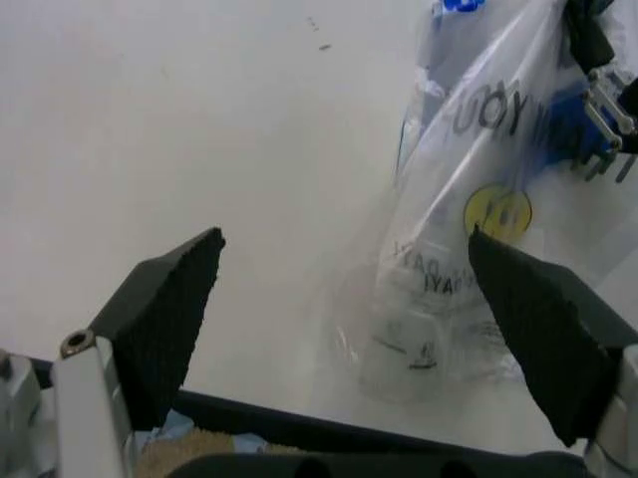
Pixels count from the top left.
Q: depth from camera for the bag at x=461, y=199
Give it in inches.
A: 12.3 inches
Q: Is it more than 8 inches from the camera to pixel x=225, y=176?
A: yes
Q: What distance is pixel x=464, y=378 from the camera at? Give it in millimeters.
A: 415 millimeters
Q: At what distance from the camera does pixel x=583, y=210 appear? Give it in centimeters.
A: 38.1 centimeters
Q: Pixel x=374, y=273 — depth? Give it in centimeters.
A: 37.4 centimeters
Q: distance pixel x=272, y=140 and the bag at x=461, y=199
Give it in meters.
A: 0.196 meters
